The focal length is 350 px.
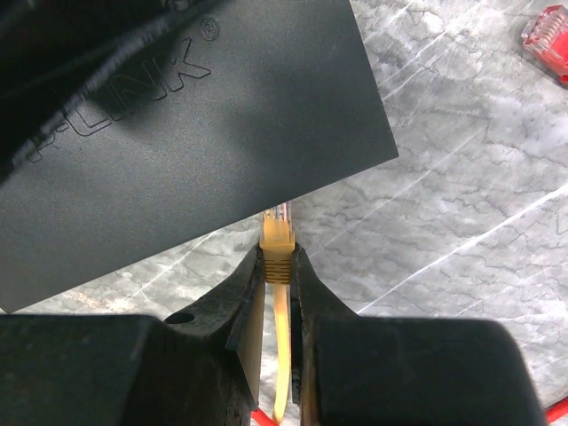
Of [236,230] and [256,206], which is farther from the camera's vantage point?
[236,230]

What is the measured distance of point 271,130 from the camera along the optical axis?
0.105 m

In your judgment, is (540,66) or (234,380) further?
(540,66)

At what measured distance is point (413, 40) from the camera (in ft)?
0.372

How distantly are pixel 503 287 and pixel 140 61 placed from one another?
172mm

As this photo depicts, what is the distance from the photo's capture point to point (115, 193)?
0.356 feet

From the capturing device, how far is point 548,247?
0.150 meters

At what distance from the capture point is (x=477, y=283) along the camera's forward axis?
15.9 cm

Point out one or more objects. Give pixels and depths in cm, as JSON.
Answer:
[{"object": "plug", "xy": [277, 238], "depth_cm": 13.6}]

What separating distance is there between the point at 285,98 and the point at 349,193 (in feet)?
0.170

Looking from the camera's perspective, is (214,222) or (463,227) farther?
(463,227)

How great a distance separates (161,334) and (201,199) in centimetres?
7.2

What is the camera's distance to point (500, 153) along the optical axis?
0.430 ft

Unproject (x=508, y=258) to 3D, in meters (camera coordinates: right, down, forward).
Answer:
(0.097, 0.021, 0.153)

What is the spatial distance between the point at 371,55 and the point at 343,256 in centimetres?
8.1

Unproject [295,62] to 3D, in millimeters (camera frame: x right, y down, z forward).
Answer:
(1, -40, 92)

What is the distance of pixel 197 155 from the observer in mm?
101

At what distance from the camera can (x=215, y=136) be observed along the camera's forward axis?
0.326ft
